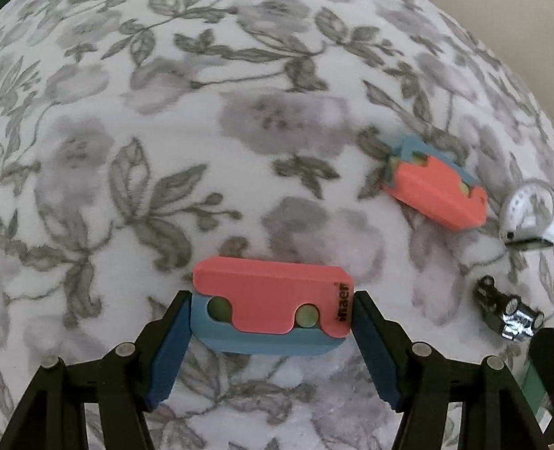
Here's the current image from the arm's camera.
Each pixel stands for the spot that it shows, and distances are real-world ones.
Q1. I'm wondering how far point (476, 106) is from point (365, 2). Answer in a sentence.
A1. As the crow flies, point (365, 2) to point (476, 106) is 141 mm.

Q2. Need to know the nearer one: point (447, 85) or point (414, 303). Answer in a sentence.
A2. Between point (447, 85) and point (414, 303), the lens is nearest to point (414, 303).

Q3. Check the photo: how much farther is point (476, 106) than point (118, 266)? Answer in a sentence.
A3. From the camera, point (476, 106) is more distant than point (118, 266) by 53 mm.

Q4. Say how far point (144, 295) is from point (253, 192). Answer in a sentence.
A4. In the real scene, point (144, 295) and point (253, 192) are separated by 76 mm, point to point.

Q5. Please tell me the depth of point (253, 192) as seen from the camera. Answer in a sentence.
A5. The distance from the camera to point (253, 192) is 138 mm.

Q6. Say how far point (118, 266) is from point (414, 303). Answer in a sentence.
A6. The straight-line distance between point (118, 266) and point (414, 303) is 159 mm.

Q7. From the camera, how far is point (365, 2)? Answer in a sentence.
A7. By my estimate, point (365, 2) is 188 mm from the camera.

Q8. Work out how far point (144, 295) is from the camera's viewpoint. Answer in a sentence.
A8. The z-distance from the camera to point (144, 295) is 121 mm.

